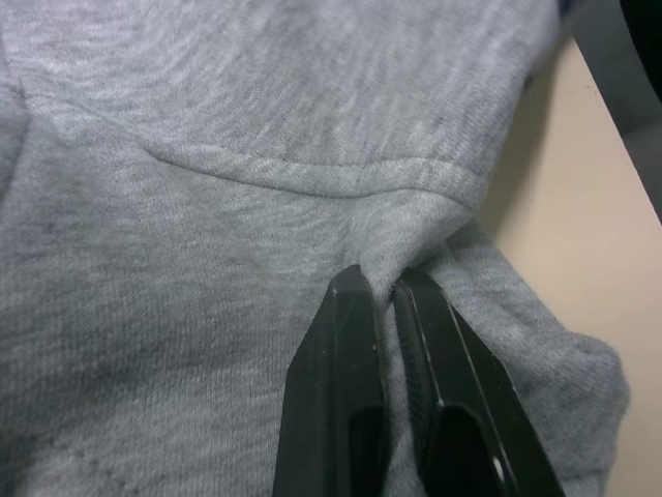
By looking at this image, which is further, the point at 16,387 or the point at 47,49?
the point at 47,49

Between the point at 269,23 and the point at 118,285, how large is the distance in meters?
0.080

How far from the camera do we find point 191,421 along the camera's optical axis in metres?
0.074

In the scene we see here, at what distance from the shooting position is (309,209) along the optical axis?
0.342 feet

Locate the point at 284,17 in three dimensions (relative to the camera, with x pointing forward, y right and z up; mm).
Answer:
(110, -12, 64)

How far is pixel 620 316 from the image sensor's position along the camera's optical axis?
3.77 inches

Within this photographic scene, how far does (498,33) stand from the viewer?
0.098 meters

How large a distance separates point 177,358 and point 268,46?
83mm

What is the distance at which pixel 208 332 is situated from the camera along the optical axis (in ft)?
0.262

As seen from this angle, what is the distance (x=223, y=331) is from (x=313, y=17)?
0.087m

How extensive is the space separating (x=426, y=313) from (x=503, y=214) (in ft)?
0.167

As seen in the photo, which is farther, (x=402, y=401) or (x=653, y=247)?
(x=653, y=247)

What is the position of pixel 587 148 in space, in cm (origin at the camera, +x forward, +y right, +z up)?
(11.1, 7.0, 2.8)

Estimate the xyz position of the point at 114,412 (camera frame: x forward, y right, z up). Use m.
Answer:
(0.072, -0.039, -0.029)

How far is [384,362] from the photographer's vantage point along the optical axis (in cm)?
7.2

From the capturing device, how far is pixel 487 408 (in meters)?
0.059

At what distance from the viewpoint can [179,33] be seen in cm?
11.2

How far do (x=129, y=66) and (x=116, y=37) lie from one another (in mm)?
12

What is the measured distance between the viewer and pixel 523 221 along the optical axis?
10.9cm

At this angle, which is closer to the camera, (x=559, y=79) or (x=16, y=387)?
(x=16, y=387)
